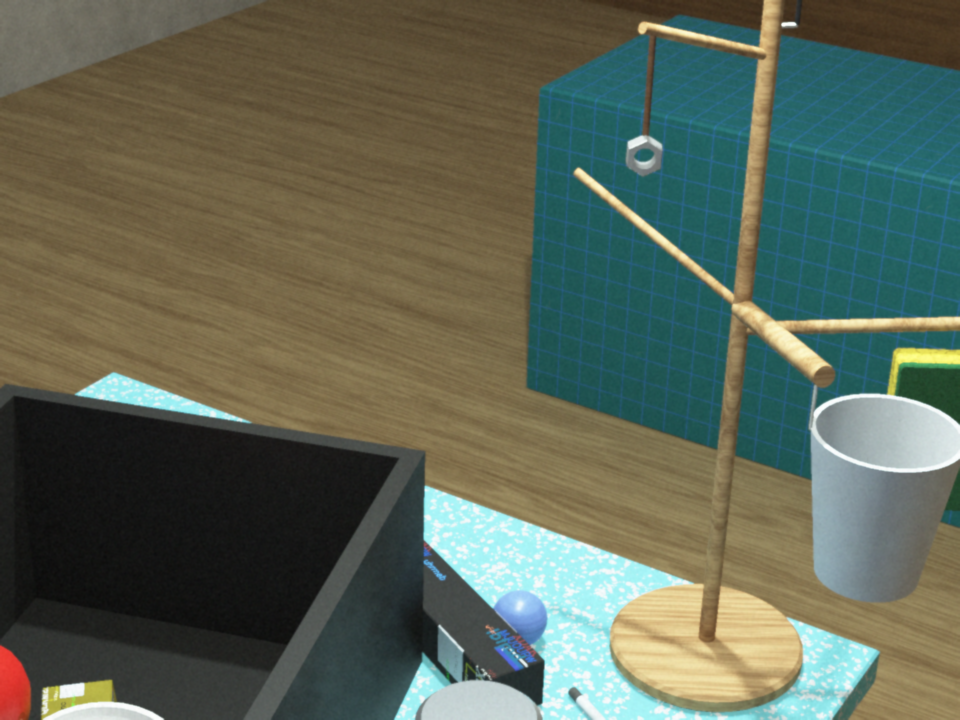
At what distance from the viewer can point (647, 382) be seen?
2.783m

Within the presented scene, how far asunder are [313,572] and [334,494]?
6.7 centimetres

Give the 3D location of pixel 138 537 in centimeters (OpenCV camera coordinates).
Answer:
(-23.7, 12.3, 123.2)

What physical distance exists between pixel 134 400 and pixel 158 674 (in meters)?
0.392

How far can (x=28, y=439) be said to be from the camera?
1.218 meters

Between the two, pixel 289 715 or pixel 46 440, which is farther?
pixel 46 440

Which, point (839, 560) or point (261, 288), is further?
point (261, 288)

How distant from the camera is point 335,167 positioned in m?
3.761

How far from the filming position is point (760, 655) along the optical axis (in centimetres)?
122.7

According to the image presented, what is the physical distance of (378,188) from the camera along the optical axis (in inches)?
144.31

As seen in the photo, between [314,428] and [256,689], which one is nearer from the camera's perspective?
[256,689]

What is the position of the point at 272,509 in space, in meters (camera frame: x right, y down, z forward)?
(-0.139, 0.100, 1.191)

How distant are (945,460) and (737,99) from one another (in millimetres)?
1654

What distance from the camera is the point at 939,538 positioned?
8.403 ft

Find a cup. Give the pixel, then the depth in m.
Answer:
(876, 503), 1.021 m

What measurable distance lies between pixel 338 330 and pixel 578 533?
73.3 cm

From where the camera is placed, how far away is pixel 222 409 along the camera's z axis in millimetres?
2837

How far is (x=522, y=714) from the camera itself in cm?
101.5
